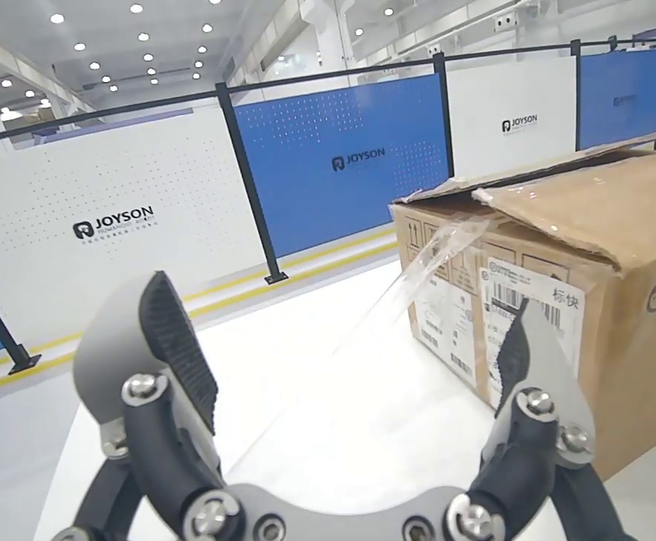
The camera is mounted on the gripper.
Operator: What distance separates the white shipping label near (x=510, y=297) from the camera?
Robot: Approx. 9.2 inches.
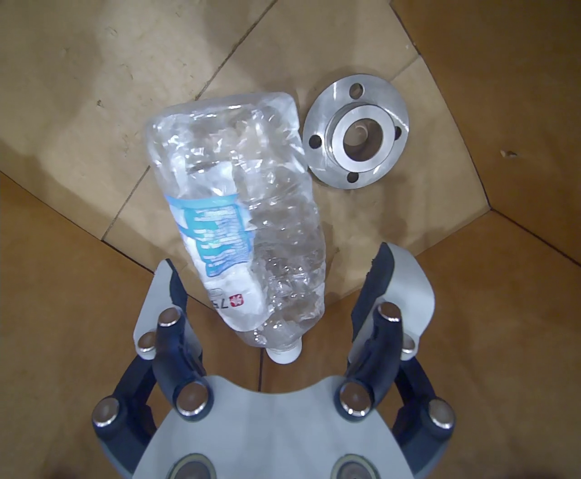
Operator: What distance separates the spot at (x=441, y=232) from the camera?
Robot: Approx. 6.2 inches.
